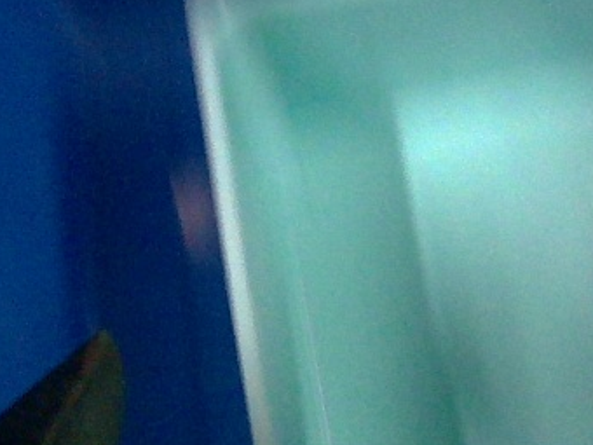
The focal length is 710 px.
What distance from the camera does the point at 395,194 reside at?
0.232 m

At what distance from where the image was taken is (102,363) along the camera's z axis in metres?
0.092

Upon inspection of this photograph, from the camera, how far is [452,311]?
22.9 centimetres

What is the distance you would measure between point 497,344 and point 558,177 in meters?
0.059

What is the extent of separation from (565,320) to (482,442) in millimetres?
48

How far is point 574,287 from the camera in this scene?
22.6cm

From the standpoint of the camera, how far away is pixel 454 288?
0.755 ft

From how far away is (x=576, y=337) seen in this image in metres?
0.224

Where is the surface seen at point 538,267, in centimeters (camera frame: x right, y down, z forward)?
(8.0, 1.5, 22.8)

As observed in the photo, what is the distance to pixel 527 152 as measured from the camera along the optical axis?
23.1 centimetres

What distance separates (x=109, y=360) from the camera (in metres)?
0.094

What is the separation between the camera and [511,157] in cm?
23.1

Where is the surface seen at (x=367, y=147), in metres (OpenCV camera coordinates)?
(0.023, -0.025, 0.231)

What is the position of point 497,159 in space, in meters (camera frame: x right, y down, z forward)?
(0.068, -0.021, 0.232)
